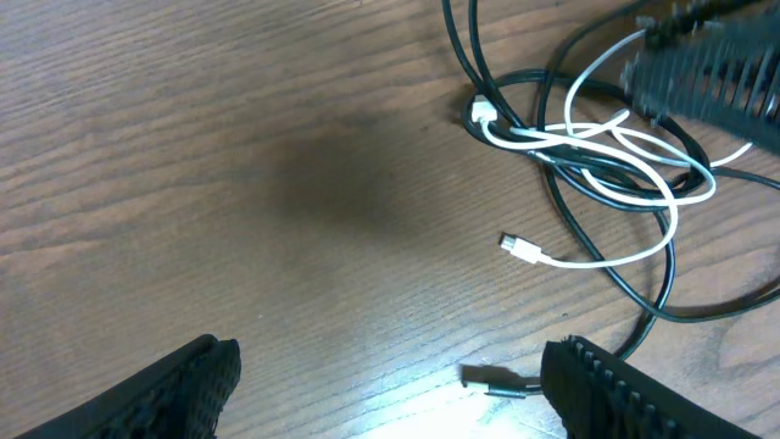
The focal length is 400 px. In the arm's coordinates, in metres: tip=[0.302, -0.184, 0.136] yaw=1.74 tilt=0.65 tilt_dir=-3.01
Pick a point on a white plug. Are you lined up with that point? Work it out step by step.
White plug: at (483, 110)
Spot straight below the gripper: (382, 323)
Offset right in the image ≈ 0.061 m
Offset up in the image ≈ 0.130 m
Image right, in the arm's axes = (cos(yaw), sin(yaw)) = (cos(1.74), sin(1.74)) = (-0.168, 0.986)
Image up, in the arm's axes = (-sin(yaw), cos(yaw)) = (-0.986, -0.168)
Move = offset right × image right + offset up × image up = 0.061 × (-0.168, 0.986) + 0.130 × (-0.986, -0.168) = (-0.138, 0.038) m
New position = tip + move = (0.302, -0.184) + (-0.138, 0.038) = (0.164, -0.146) m
Length of the move = √((-0.138)² + 0.038²) = 0.143 m
Lined up (within 0.02 m)? 0.143 ≥ 0.02, so no
